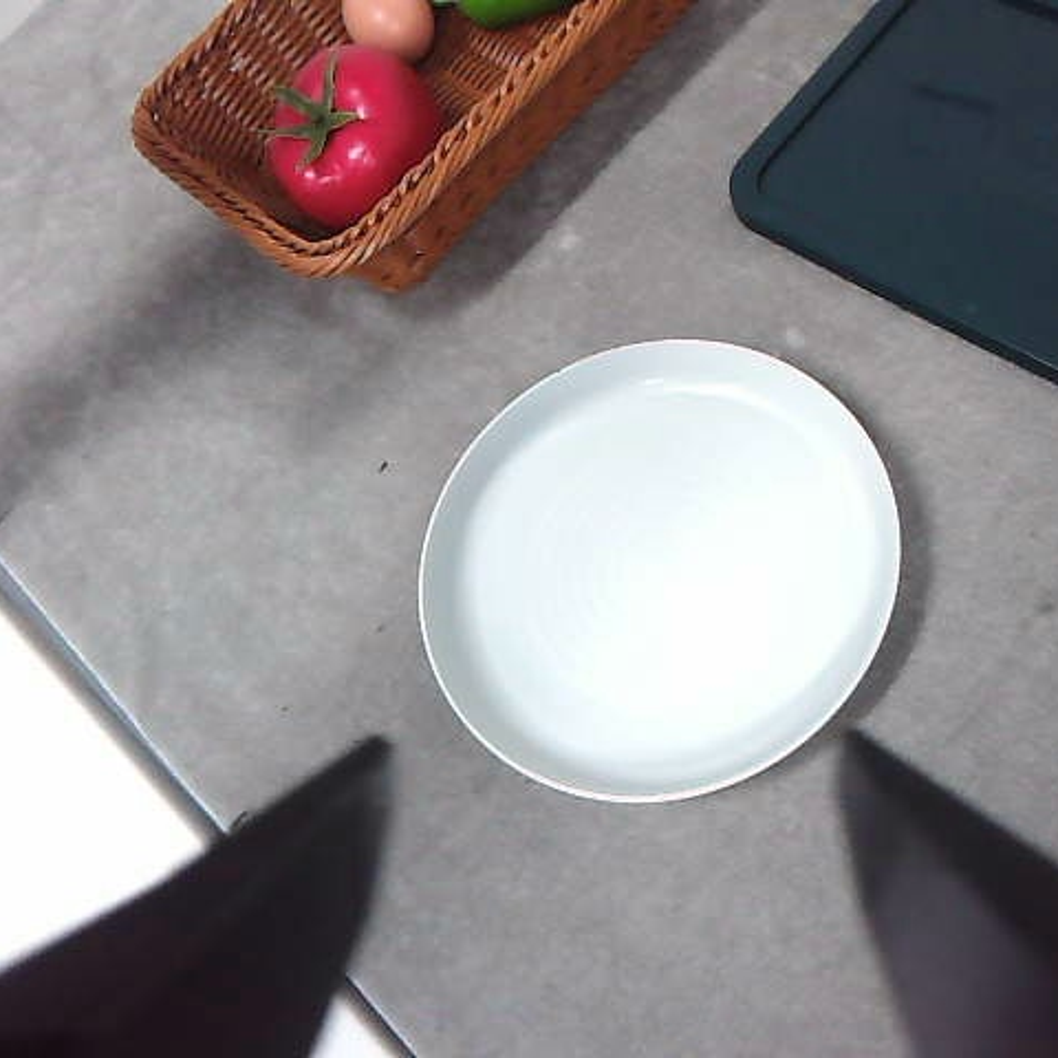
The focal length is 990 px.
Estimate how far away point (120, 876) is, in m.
0.403
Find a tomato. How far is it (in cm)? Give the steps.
Pixel: (355, 120)
Edges: (283, 187), (408, 69)
Apparent span = √((408 − 283)² + (187 − 69)²) = 172 px
Actual span ≈ 8.0 cm
Distance = focal length × actual span ÷ apparent span = 990 × 8.0 ÷ 172 = 46.0 cm
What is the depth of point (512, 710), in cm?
37.4
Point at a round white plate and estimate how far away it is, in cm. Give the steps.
Pixel: (664, 549)
Edges: (439, 681), (878, 461)
Apparent span = √((878 − 439)² + (681 − 461)²) = 491 px
Actual span ≈ 18.4 cm
Distance = focal length × actual span ÷ apparent span = 990 × 18.4 ÷ 491 = 37.1 cm
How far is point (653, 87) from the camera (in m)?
0.492
